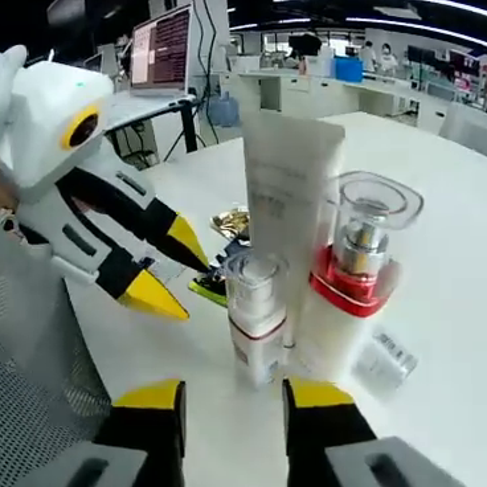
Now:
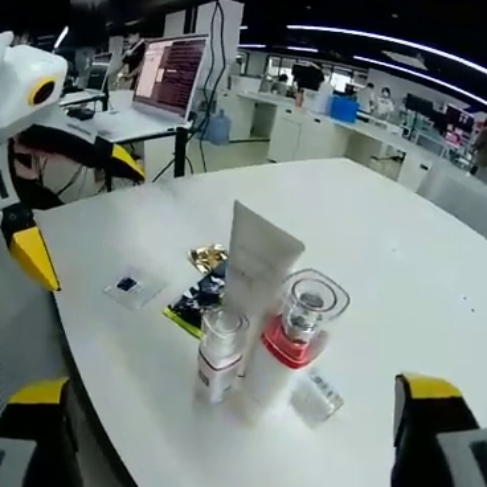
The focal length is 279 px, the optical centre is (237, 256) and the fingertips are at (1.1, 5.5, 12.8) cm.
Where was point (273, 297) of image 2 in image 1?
[314, 223]
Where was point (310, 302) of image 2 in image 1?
[372, 204]
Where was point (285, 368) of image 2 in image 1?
[348, 319]
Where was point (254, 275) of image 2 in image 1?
[284, 198]
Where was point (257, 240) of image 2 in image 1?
[279, 146]
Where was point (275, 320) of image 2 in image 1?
[325, 254]
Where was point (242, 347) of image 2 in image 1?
[285, 303]
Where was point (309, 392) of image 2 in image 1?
[375, 357]
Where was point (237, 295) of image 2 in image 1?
[267, 232]
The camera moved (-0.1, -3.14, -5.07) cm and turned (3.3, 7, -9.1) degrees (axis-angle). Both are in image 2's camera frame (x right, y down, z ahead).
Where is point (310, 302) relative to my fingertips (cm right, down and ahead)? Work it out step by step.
In image 1: (372, 204)
Lens distortion: noticeable, but triangulation still works here
With the camera's turn undone = (372, 204) rotated by (-3.3, -7, 9.1) degrees = (336, 241)
Shift in y = 241 - 302 = -61 px
Pixels from centre = 241 - 256 = -15 px
Depth = (focal length · move down - pixels from centre · move ahead) / shift = (279 · (-3.14) - (-15) · (-5.07)) / (-61) = (-876.06 - 76.05) / (-61) = -952.11 / (-61) = 15.6 cm
Right of the camera ≈ 4.2 cm
Down from the camera ≈ 2.7 cm
From the fingertips = (right, down, depth) - fingertips = (4.2, 2.7, 15.6) - (1.1, 5.5, 12.8) = (3.1, -2.8, 2.8) cm
Between the fingers? no
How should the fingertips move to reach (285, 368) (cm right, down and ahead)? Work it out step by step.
In image 1: (348, 319)
Lens distortion: too large to triangulate
Estimated depth ≈ 17.2 cm
Right of the camera ≈ 3.2 cm
Down from the camera ≈ 7.4 cm
From the fingertips = (right, down, depth) - fingertips = (3.2, 7.4, 17.2) - (1.1, 5.5, 12.8) = (2.1, 1.9, 4.4) cm
Between the fingers? no
